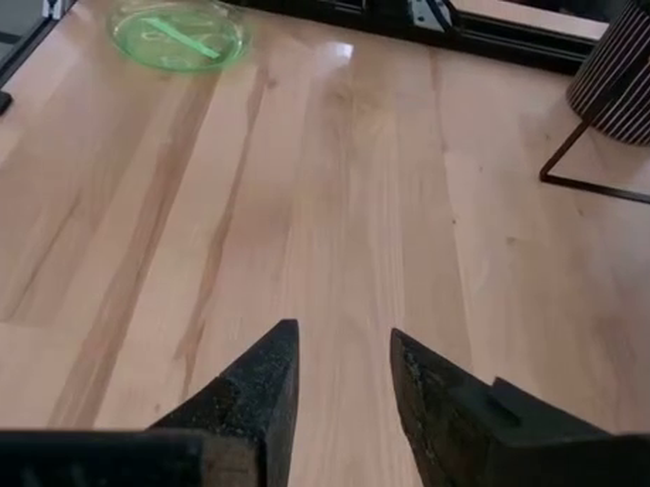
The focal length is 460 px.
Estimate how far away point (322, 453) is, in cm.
26.7
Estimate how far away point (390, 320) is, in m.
0.329
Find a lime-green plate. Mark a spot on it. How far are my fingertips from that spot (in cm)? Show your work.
Where the fingertips would meet: pixel (341, 335), depth ≈ 10.9 cm
Lime-green plate: pixel (180, 36), depth ≈ 49.9 cm
Ahead = object depth - fingertip depth = 49.9 - 10.9 = 39.0 cm
Right of the fingertips ≈ -13.7 cm
Down from the fingertips ≈ -26.0 cm
Total distance = sqrt(ahead^2 + right^2 + down^2) = sqrt(39.0^2 + (-13.7)^2 + (-26.0)^2) = 48.8 cm
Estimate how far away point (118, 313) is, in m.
0.300
